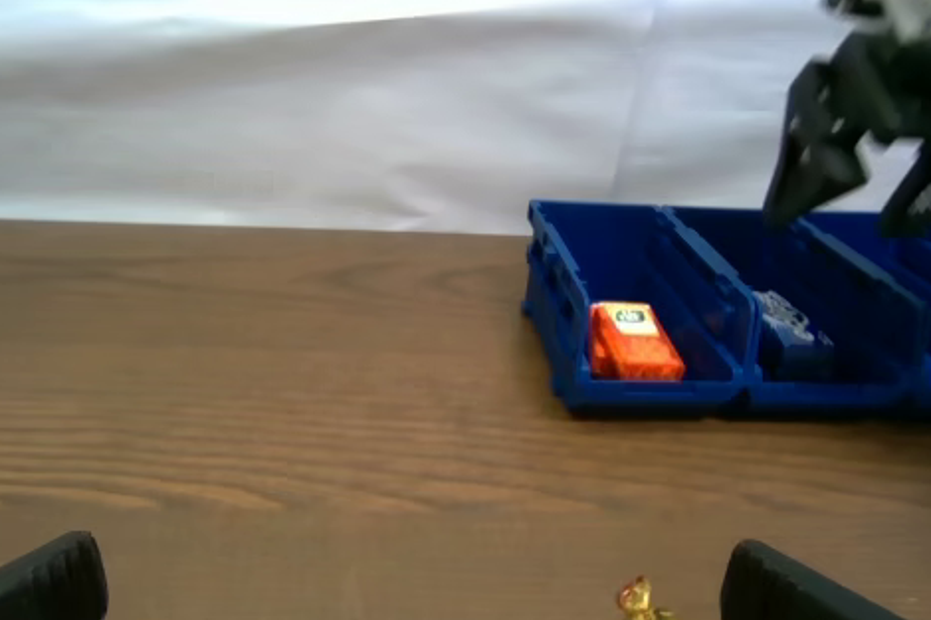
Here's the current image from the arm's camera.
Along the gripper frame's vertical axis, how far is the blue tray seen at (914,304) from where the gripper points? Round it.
down by 7 cm
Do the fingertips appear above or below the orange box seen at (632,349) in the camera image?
below
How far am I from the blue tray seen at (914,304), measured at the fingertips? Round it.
39 cm
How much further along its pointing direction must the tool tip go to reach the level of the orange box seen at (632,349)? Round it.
27 cm
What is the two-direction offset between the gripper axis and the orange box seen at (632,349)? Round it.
right by 12 cm; down by 10 cm
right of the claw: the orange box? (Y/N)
Y
